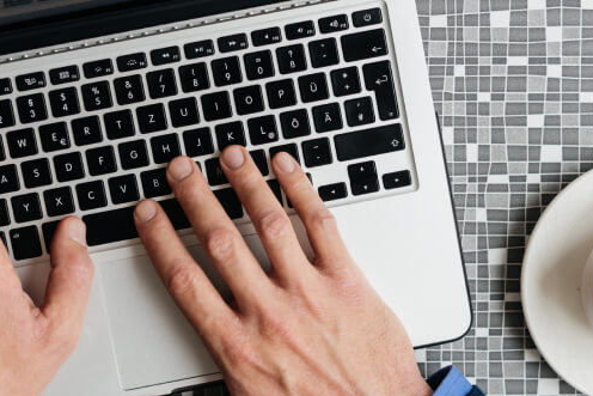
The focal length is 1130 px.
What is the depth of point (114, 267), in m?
0.659
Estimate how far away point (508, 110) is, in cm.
70.6
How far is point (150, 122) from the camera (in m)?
0.651
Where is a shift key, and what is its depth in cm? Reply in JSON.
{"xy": [368, 142], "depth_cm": 64.6}
